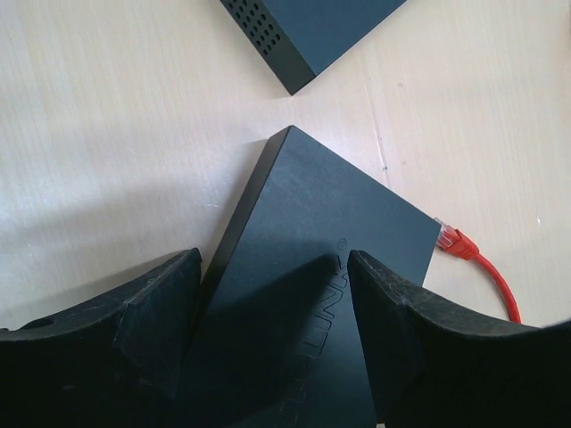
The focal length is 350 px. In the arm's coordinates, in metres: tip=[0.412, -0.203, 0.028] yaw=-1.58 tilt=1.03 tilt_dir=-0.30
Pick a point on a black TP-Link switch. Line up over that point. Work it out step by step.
Black TP-Link switch: pixel (300, 36)
Going straight down, the gripper lands at: (274, 256)
Offset right in the picture ≈ 0.008 m
Offset up in the picture ≈ 0.095 m
Picture right, in the arm's axes = (cos(yaw), sin(yaw)) = (cos(-1.58), sin(-1.58)) = (-0.009, -1.000)
Picture up, in the arm's axes = (-sin(yaw), cos(yaw)) = (1.000, -0.009)
Move = offset right × picture right + offset up × picture up = 0.008 × (-0.009, -1.000) + 0.095 × (1.000, -0.009) = (0.095, -0.009) m
Goal = tip + move = (0.412, -0.203) + (0.095, -0.009) = (0.507, -0.212) m
Length of the move = √(0.095² + (-0.009)²) = 0.095 m
Lined up before the move (within 0.02 m)? 0.095 ≥ 0.02, so no
